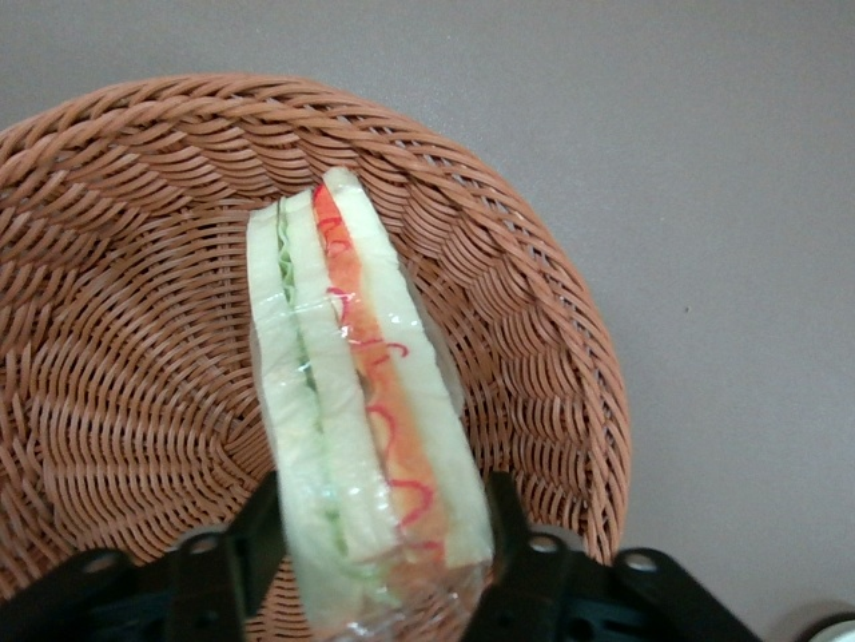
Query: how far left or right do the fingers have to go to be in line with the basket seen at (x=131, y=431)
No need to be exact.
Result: 12 centimetres to the left.
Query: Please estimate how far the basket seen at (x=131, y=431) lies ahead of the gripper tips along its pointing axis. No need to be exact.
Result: 7 centimetres.
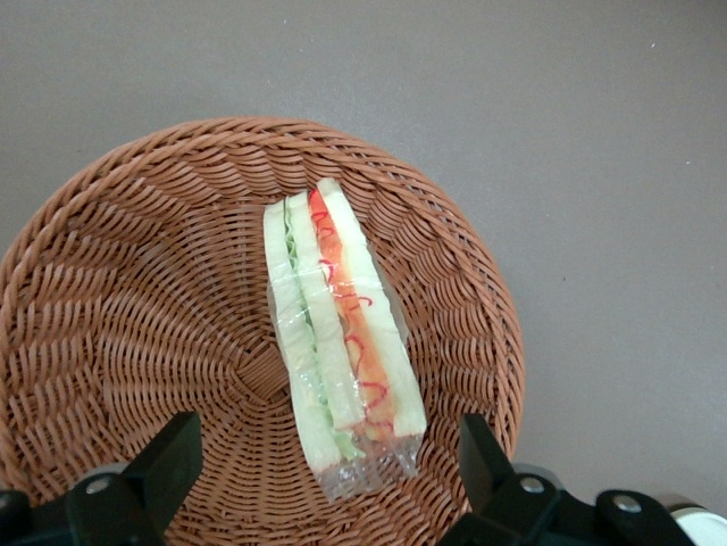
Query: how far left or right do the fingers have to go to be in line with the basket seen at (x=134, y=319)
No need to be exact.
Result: 13 centimetres to the left.
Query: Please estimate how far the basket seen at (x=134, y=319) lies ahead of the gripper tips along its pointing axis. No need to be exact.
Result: 11 centimetres.
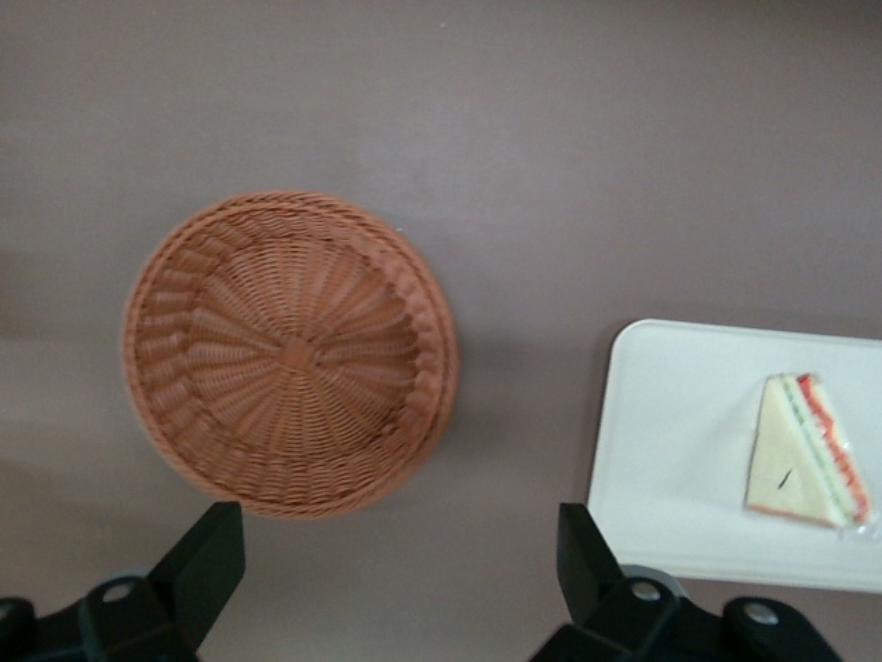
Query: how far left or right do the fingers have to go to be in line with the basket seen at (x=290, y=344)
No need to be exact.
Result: 13 centimetres to the left.
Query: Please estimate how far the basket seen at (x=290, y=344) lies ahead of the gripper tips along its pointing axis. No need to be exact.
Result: 34 centimetres.
